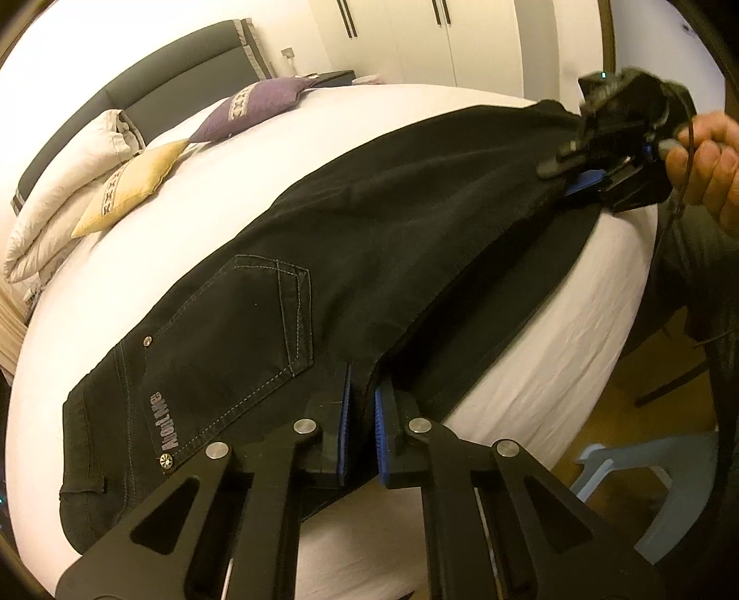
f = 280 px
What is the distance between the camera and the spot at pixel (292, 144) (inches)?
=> Around 18.3in.
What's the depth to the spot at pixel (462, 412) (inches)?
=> Around 4.7in.
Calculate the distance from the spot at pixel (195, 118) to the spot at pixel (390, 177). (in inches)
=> Around 63.6in.
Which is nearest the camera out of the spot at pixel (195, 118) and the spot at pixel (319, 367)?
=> The spot at pixel (319, 367).
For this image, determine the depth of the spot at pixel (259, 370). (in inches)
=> Around 5.8in.
